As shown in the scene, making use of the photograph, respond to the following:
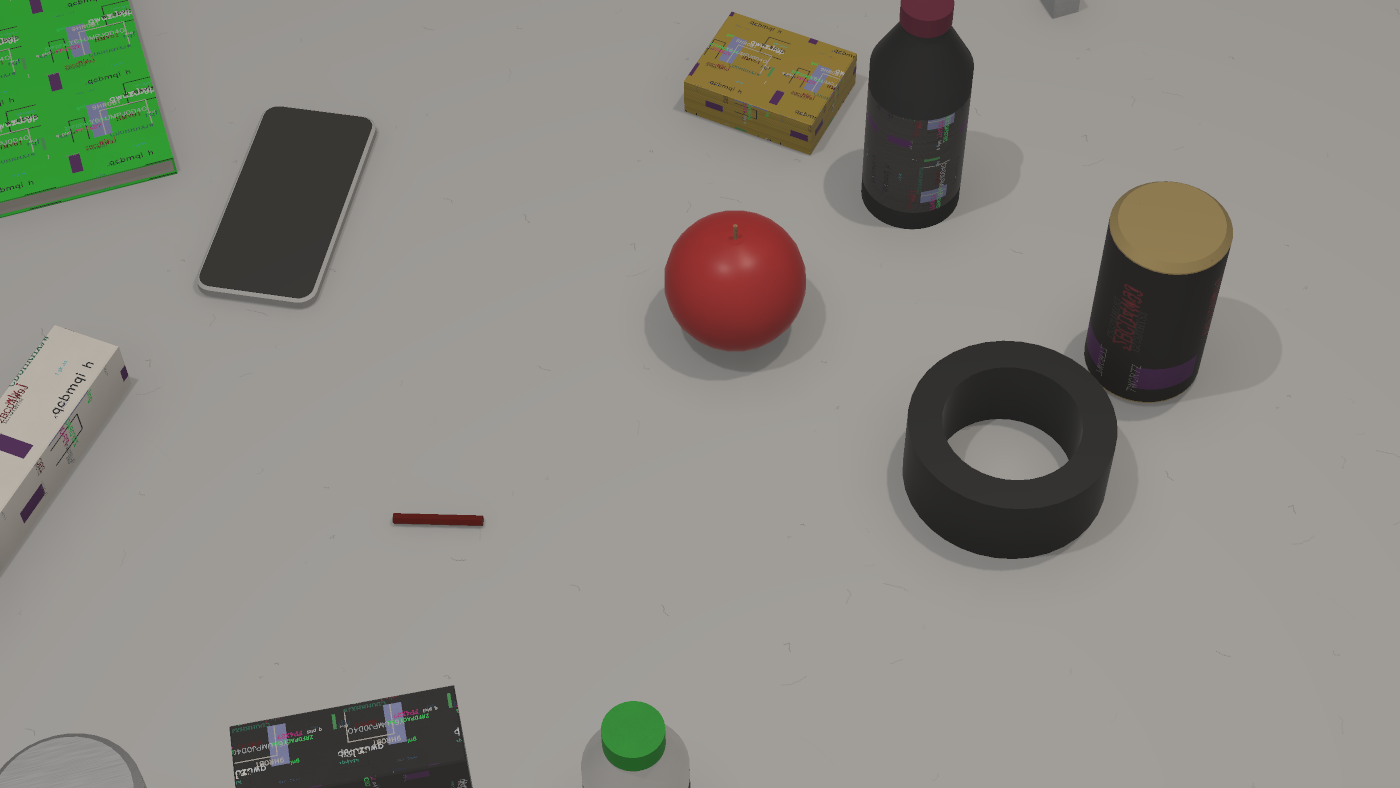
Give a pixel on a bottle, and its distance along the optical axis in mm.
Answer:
(917, 118), 1352 mm

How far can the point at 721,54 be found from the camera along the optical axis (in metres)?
1.480

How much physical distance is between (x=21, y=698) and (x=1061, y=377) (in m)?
0.582

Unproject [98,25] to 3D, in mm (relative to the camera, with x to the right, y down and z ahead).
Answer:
(-387, -237, 1521)

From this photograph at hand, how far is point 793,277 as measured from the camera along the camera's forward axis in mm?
1332

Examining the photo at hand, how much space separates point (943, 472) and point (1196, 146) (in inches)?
13.20

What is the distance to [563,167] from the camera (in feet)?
4.796

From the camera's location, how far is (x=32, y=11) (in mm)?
1530

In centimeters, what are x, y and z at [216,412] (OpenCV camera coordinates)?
(-27.6, 1.1, 135.0)

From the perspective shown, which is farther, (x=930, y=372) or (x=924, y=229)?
(x=924, y=229)

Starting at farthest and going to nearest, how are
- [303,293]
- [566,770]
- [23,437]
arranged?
[303,293], [23,437], [566,770]

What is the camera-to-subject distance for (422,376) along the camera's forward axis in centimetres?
136.4

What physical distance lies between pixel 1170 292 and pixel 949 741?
0.268 m

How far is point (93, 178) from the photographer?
1441mm

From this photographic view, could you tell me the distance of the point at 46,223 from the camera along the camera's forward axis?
143.8 centimetres

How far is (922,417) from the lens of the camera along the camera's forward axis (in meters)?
1.284

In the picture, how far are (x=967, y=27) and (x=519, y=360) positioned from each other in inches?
15.29

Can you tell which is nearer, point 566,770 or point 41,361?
point 566,770
